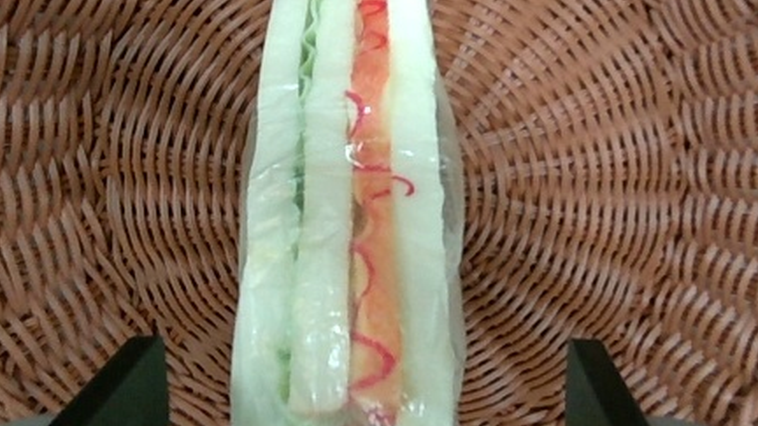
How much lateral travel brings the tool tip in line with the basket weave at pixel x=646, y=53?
Right 92 mm.
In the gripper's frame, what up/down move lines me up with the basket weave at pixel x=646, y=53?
Up 66 mm.
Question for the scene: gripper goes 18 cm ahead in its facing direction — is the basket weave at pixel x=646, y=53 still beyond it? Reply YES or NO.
NO.
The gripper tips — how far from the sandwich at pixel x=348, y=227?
Roughly 30 mm.
